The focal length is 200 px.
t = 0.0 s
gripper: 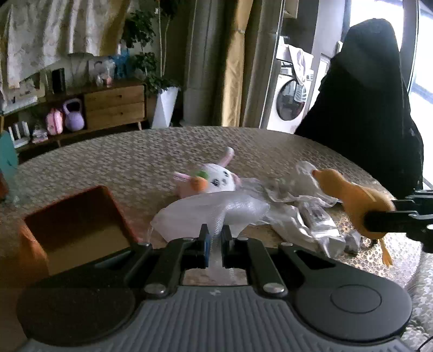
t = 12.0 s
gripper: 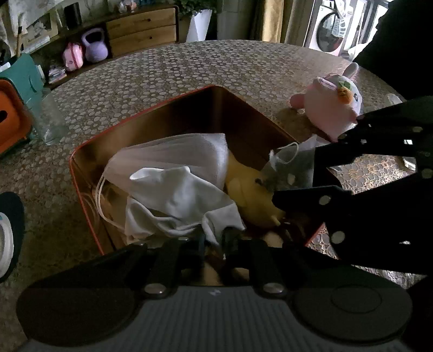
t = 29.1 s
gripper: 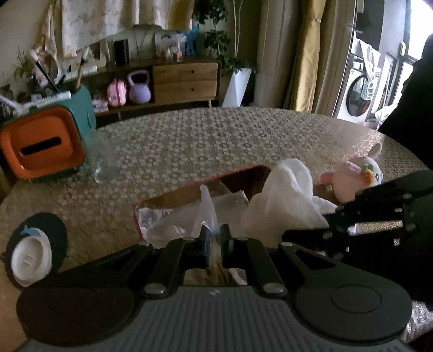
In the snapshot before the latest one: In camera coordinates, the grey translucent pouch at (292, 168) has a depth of 142mm.
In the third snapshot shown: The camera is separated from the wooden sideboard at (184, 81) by 1368mm.
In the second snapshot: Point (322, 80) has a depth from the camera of 202mm.
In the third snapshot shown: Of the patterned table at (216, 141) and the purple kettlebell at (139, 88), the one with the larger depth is the purple kettlebell.
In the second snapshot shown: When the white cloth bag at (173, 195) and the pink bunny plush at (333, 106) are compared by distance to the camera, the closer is the white cloth bag.
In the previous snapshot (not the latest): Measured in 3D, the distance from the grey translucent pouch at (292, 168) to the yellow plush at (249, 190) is 40mm.
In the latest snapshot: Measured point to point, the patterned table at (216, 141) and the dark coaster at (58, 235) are 347mm apart.
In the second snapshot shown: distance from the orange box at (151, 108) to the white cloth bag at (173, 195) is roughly 103mm
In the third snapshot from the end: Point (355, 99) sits 678mm from the camera.
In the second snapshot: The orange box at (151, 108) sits 189mm from the camera.
